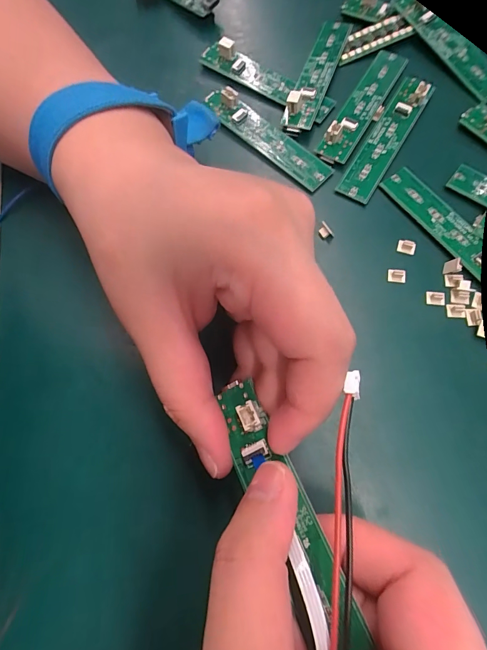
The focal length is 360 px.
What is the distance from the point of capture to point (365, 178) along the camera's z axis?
0.183 meters

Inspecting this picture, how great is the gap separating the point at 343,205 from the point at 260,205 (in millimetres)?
112

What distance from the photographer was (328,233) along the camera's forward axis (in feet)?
0.578

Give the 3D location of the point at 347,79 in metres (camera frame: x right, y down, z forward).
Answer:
(0.058, -0.137, 0.203)

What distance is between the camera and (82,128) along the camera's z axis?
4.92 inches

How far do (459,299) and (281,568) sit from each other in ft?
0.445

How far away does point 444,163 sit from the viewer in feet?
0.605

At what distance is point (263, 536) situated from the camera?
9.3 centimetres

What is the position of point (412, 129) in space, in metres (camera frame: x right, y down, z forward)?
(0.089, -0.103, 0.190)

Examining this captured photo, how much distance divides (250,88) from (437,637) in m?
0.242

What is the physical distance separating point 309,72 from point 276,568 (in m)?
0.231

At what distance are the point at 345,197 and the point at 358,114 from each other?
49 millimetres

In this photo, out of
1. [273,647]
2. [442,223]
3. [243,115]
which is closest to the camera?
[273,647]

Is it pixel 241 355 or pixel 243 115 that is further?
pixel 243 115

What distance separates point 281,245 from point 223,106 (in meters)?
0.150

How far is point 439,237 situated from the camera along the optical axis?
0.171 m

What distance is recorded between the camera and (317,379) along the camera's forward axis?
0.093m

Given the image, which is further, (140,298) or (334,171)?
(334,171)

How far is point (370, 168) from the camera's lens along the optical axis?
184mm

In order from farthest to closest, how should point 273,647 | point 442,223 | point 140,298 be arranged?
1. point 442,223
2. point 140,298
3. point 273,647

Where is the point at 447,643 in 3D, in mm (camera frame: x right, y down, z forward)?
(44, 68, 78)

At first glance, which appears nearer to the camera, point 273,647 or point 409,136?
point 273,647

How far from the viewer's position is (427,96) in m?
0.190
